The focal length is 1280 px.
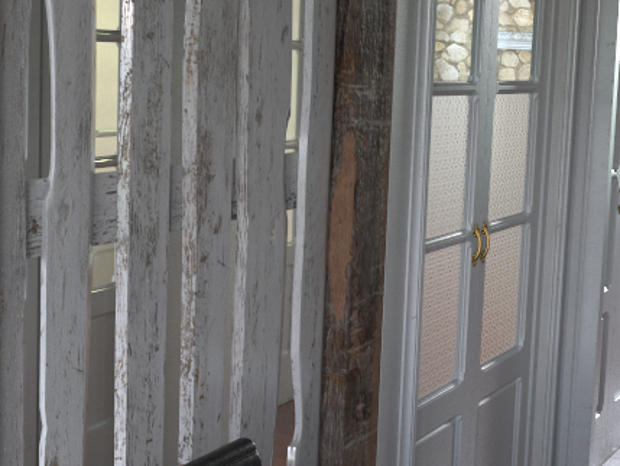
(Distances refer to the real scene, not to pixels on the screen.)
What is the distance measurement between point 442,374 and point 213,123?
1408mm

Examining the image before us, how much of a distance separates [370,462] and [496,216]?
3.42ft

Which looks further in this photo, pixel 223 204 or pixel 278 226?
pixel 278 226

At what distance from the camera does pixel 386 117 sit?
115 inches

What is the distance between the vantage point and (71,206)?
2049 millimetres

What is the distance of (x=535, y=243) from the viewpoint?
4.08 meters

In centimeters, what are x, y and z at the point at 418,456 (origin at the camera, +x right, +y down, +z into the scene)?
(29, 60, 342)

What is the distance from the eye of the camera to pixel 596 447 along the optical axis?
4984 mm

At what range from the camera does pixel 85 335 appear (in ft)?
6.93

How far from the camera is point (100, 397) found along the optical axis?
470 cm

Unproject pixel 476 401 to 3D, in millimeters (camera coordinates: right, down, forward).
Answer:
(488, 495, 3739)

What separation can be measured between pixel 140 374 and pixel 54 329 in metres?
0.26

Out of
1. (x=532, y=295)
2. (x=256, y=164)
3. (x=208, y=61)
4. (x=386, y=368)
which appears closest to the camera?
(x=208, y=61)

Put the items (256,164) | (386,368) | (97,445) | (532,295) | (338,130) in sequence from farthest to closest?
1. (97,445)
2. (532,295)
3. (386,368)
4. (338,130)
5. (256,164)

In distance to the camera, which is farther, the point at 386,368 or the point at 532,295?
the point at 532,295

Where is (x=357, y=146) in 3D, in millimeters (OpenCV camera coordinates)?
(105, -188, 2797)

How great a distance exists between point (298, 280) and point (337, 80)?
0.44 m

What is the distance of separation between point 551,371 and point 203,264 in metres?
2.08

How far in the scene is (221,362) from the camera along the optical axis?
2480 mm

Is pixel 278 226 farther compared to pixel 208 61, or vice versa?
pixel 278 226

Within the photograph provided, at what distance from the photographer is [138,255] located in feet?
7.26

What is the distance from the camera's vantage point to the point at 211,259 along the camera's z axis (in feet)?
7.92

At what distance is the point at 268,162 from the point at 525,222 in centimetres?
163
